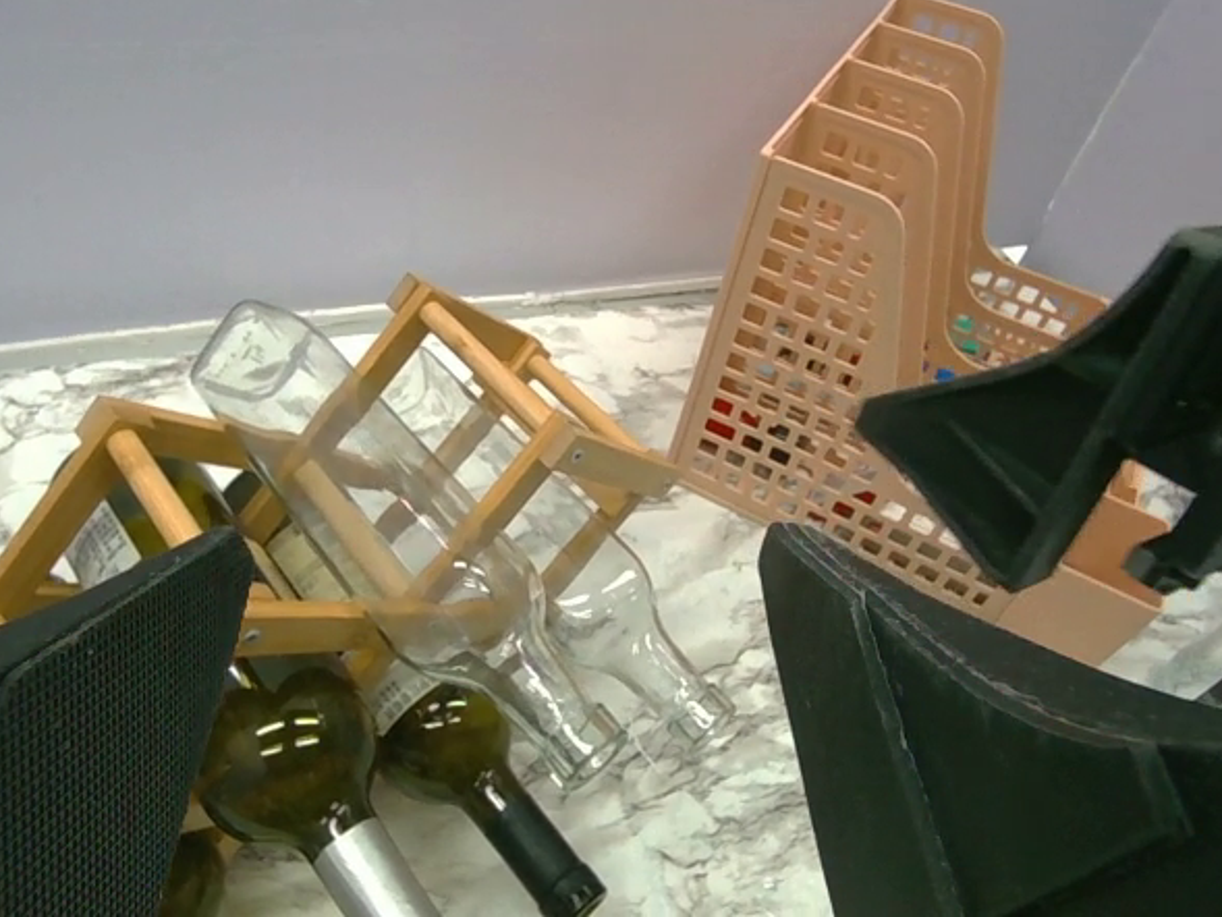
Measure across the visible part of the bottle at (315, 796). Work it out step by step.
Actual size: about 5.7 cm
Opposite edges: (223, 829), (370, 777)
Size in the image = sqrt((370 - 223)^2 + (829 - 777)^2) = 156 px
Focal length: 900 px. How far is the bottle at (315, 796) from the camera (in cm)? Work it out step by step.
Distance from the camera = focal length * actual size / size in the image = 900 * 5.7 / 156 = 32.9 cm
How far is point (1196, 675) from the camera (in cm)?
61.5
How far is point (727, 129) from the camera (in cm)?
76.2
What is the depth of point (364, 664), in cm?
39.9
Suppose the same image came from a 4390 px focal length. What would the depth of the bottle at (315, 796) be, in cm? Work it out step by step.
Distance from the camera = focal length * actual size / size in the image = 4390 * 5.7 / 156 = 160.4 cm
